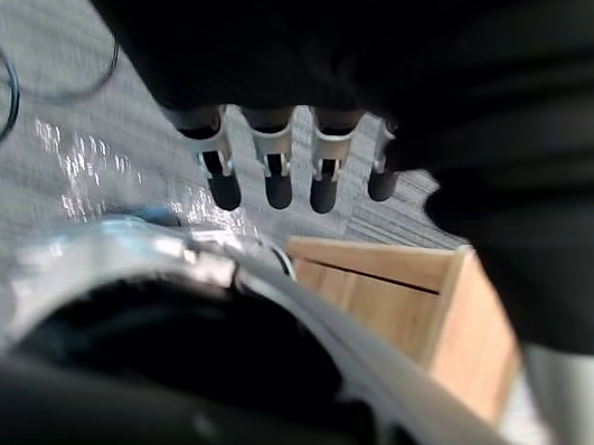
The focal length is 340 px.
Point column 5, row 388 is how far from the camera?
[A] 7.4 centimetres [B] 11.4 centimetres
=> A
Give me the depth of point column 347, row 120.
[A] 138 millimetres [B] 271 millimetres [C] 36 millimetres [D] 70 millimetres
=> A
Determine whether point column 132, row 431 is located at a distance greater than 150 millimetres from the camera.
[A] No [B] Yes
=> A
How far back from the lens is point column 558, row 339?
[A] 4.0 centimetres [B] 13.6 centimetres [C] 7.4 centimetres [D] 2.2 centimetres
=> C
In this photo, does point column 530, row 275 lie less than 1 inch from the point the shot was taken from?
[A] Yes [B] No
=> B
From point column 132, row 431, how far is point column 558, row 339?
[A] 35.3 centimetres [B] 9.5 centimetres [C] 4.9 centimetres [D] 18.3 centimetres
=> B
